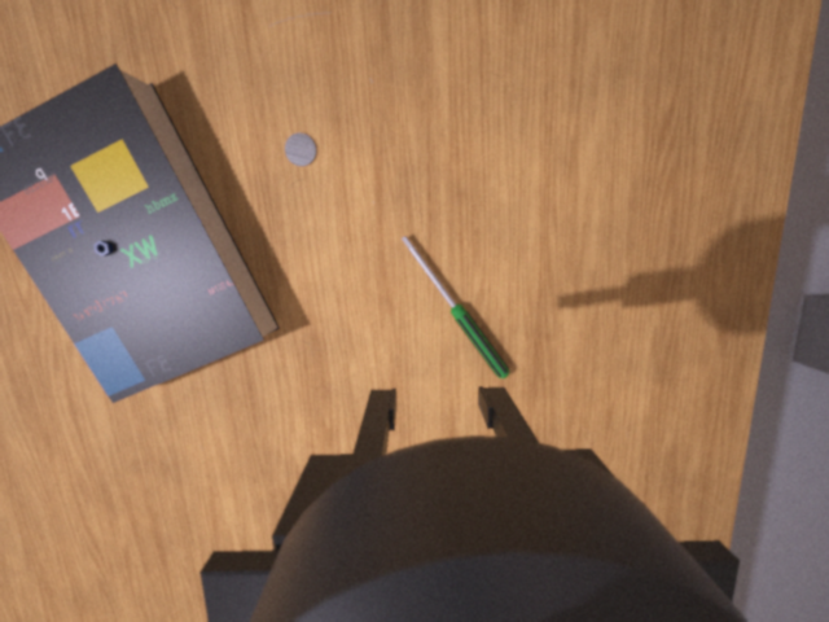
the coin depth along approach from the jaw tips - 13.9 centimetres
the coin vertical displacement from TCP boresight, wrist camera - up: 14.2 centimetres
the book along-axis distance ahead of gripper - 11.2 centimetres
required vertical end effector shift to the screwdriver, wrist frame - up: 0.6 centimetres
lateral correction for the coin - left
tool tip to the nut - 27.6 centimetres
the spot at (x=737, y=166) vs the spot at (x=285, y=163) nearest fingers - the spot at (x=285, y=163)
